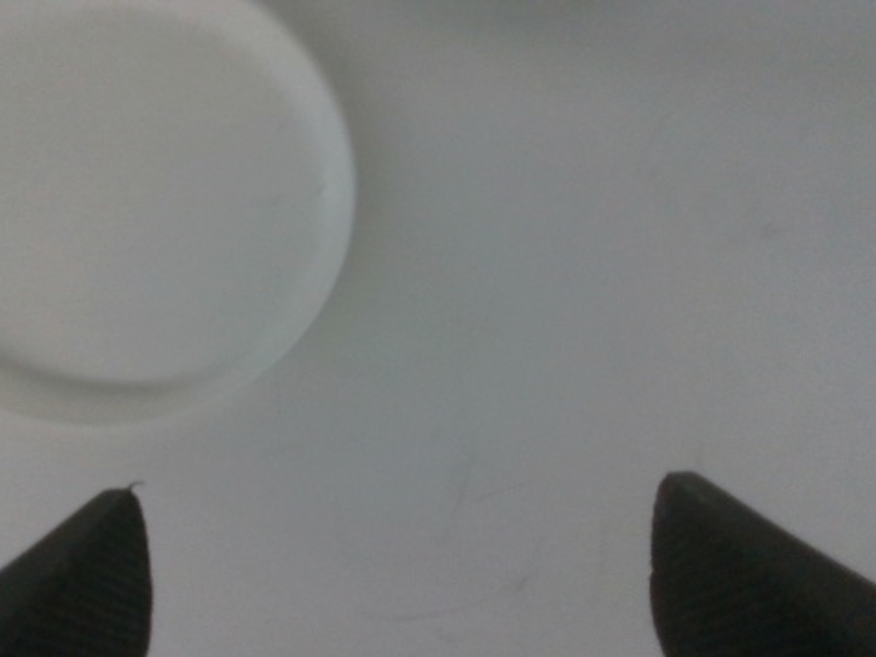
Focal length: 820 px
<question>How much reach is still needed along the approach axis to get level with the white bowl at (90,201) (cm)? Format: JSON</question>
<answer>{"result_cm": 21.9}</answer>
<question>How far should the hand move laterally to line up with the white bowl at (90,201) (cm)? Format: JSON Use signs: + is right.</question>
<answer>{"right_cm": -11.4}</answer>
